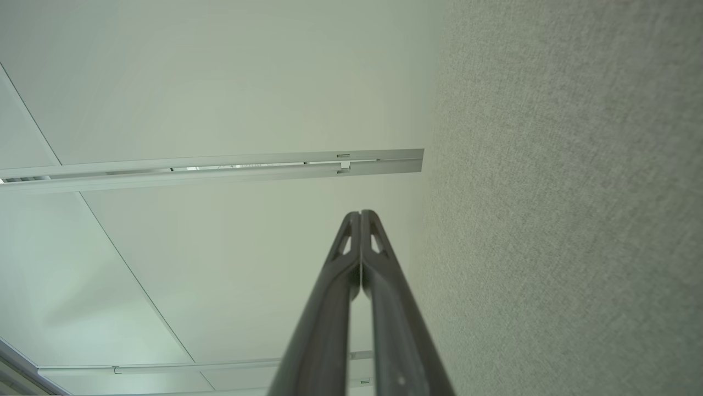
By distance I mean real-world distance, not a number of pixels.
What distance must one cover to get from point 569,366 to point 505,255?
7.6cm

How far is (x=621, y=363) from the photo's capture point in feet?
0.38

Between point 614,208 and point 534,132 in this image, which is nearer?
point 614,208

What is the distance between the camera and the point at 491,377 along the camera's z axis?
229 millimetres

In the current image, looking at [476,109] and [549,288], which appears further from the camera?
[476,109]

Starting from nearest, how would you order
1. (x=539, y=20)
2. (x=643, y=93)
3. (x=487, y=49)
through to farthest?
(x=643, y=93)
(x=539, y=20)
(x=487, y=49)

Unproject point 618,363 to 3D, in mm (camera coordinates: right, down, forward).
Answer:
(123, 77, 118)

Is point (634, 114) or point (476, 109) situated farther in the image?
point (476, 109)

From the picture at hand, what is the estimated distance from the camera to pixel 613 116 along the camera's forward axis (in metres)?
0.11

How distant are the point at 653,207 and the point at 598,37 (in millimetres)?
79

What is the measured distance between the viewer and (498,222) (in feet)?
0.68

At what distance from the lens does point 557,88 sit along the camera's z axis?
0.14 metres

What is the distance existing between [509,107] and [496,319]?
0.542 ft

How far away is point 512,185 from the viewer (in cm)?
18.9

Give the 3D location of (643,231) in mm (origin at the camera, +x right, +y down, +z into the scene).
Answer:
(120, 14, 105)

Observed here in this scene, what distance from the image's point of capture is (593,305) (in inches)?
5.12

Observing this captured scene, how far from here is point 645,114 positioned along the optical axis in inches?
3.99

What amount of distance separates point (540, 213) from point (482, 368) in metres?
0.17

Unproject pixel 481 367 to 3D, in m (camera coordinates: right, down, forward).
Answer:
(0.121, 0.159, 0.247)

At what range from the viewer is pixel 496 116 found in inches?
8.09

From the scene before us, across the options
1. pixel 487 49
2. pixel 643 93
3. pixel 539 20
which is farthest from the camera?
pixel 487 49

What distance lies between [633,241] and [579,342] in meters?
0.07

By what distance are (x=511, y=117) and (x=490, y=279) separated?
0.426ft
